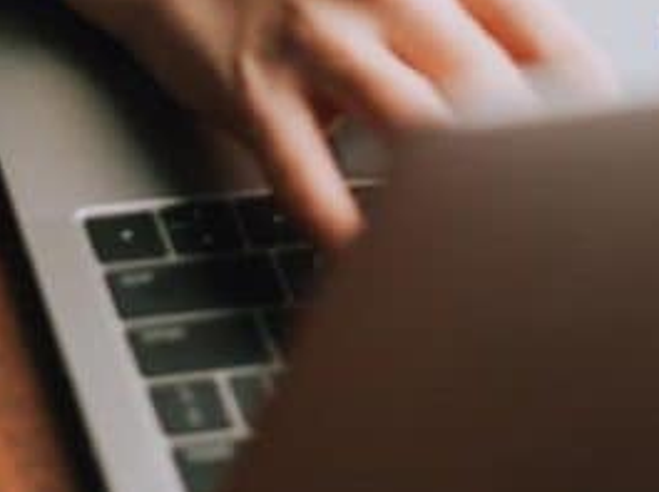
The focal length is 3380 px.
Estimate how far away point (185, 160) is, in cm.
86.5
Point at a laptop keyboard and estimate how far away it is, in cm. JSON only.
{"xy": [205, 316], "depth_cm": 82.1}
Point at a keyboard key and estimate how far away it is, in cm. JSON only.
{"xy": [195, 287], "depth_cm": 82.8}
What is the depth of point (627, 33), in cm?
91.7
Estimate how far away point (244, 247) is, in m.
0.841
